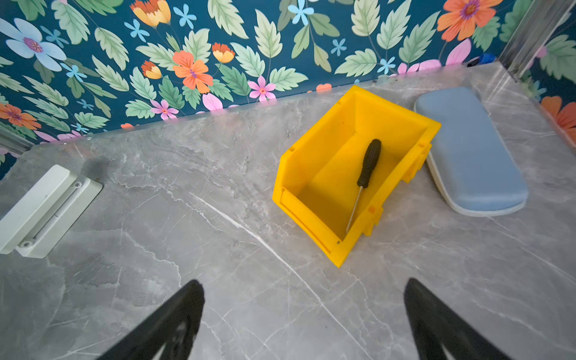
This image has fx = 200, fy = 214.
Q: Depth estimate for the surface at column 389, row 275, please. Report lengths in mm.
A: ~229 millimeters.
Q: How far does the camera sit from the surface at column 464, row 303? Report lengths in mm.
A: ~204 millimeters.
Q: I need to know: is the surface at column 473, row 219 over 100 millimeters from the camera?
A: Yep.
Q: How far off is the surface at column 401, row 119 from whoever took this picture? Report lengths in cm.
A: ~24.4 centimeters.
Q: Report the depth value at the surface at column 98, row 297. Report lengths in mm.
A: ~292 millimeters.
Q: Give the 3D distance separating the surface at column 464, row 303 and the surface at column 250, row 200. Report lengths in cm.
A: ~27.9 centimeters.
